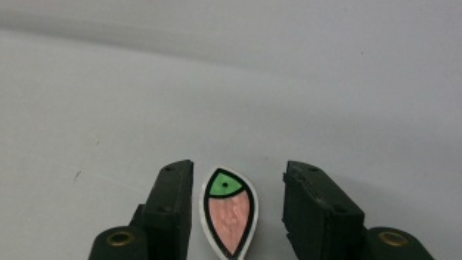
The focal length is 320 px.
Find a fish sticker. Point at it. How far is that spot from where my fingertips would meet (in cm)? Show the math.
Where the fingertips would meet: pixel (237, 185), depth ~ 11.2 cm
Fish sticker: pixel (229, 201), depth ~ 13.2 cm
Ahead = object depth - fingertip depth = 13.2 - 11.2 = 2.0 cm
Right of the fingertips ~ -0.2 cm
Down from the fingertips ~ 0.8 cm
Total distance = sqrt(ahead**2 + right**2 + down**2) = sqrt(2.0**2 + (-0.2)**2 + 0.8**2) = 2.2 cm
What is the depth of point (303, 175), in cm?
9.2
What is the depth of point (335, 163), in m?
0.137
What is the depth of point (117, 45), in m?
0.188
